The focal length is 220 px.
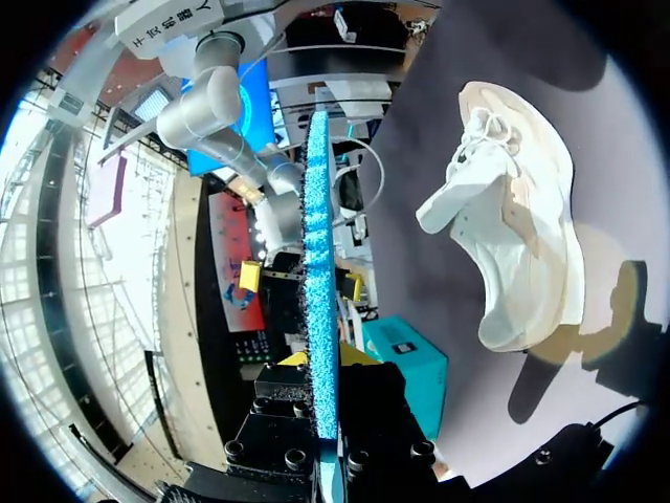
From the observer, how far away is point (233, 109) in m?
0.34

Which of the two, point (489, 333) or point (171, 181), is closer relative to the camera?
point (489, 333)

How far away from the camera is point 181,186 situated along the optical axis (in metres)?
4.95

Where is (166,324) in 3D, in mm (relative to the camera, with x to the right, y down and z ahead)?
(-4278, 1744, 4350)

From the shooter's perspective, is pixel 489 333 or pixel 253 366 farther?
pixel 253 366

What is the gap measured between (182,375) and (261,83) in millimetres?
6344

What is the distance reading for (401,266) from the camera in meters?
0.67

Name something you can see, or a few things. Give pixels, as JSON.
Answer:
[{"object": "insole", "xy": [317, 293]}, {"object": "shoe", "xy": [523, 231]}]

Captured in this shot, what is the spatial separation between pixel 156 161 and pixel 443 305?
6215 mm

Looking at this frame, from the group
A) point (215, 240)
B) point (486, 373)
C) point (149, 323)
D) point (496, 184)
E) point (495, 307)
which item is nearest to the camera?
point (496, 184)

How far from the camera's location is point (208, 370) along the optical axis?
4.71m

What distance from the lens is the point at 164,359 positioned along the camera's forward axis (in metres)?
4.09

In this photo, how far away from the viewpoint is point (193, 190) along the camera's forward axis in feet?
17.64

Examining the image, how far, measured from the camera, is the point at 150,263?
4.09 meters

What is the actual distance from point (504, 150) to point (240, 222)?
6.73 m

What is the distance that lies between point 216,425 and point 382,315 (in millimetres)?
6332

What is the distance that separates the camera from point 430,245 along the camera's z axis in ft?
1.50

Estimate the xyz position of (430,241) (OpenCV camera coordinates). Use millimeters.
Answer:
(217, -34, 456)
